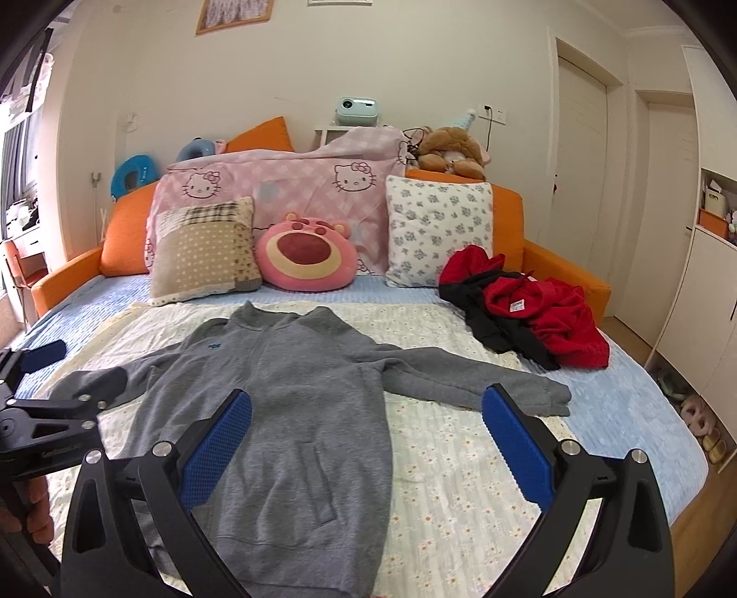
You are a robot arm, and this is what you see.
Operator: I need the actual distance from the surface at (409, 99) to the surface at (384, 159), not the on-screen one. Roughly is fine.
Robot: about 41 cm
Operator: Is the pink plush cushion at (307, 253) farther from the camera than the surface at (384, 159), or is it the other way around?
Robot: the surface at (384, 159)
Operator: Need depth of the Hello Kitty blanket at (286, 180) from the camera. Roughly is fine.
Robot: about 96 cm
Operator: 50 cm: is the surface at (519, 251) farther than that from the camera?
Robot: yep
